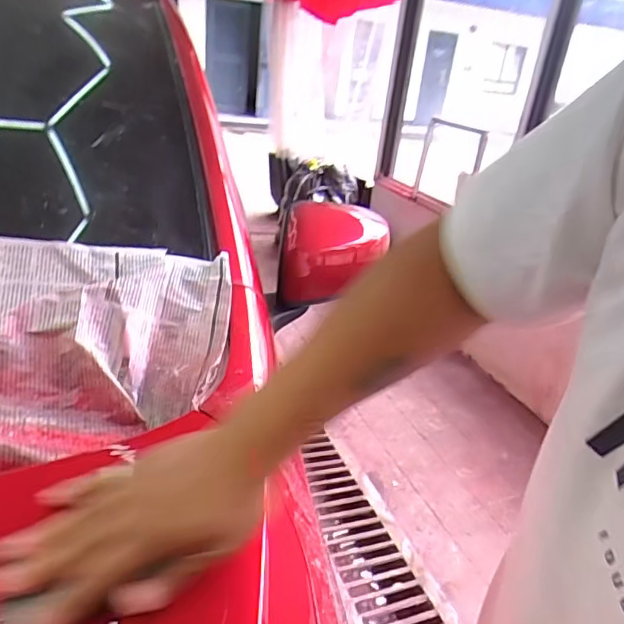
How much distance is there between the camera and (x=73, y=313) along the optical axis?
510 millimetres

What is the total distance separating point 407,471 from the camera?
6.501ft

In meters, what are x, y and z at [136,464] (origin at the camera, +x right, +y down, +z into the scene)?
(-0.129, 0.113, 0.385)

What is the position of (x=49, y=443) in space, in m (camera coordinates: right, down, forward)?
(-0.225, 0.113, 0.446)

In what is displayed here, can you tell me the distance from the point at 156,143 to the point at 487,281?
0.554 m

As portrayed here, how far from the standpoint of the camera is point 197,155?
0.766 metres

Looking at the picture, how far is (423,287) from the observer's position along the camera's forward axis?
40.3 centimetres

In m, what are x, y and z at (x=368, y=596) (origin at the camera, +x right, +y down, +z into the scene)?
(0.161, 0.807, 1.474)

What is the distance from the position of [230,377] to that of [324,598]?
21.9 cm

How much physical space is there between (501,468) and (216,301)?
74.51 inches

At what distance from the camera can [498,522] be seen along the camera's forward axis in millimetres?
1846

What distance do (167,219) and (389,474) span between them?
1.556 metres

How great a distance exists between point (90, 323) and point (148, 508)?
9.20 inches

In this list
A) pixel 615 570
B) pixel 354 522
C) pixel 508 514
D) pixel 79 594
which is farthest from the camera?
pixel 508 514

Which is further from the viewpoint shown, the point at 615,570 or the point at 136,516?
the point at 136,516

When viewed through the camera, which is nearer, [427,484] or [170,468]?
[170,468]

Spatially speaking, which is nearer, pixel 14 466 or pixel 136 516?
pixel 136 516

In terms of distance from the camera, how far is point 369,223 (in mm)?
938

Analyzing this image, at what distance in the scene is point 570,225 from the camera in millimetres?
279

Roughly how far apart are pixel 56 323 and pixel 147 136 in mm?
332

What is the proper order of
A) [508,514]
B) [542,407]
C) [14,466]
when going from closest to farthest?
[14,466] < [508,514] < [542,407]

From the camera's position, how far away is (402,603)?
1.475 m

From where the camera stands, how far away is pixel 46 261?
0.566 meters
